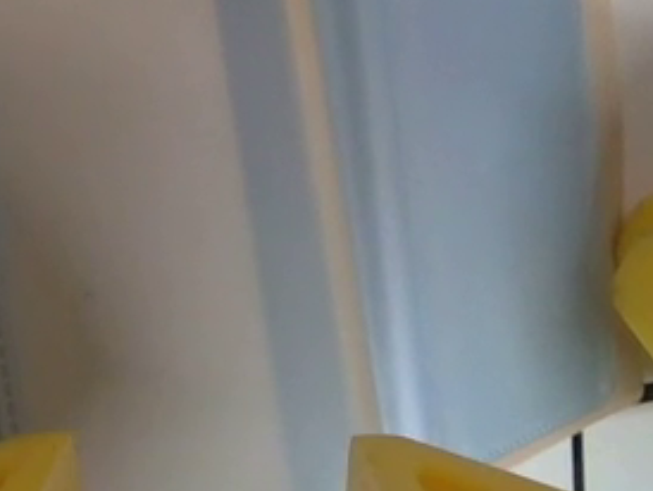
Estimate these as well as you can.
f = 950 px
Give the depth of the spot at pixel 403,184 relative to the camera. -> 0.147 m
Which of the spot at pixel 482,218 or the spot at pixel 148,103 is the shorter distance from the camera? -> the spot at pixel 148,103
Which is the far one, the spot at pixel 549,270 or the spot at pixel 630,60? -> the spot at pixel 630,60
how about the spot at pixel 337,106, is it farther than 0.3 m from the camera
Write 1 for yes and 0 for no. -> 0
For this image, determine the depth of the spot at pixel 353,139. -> 0.140 m
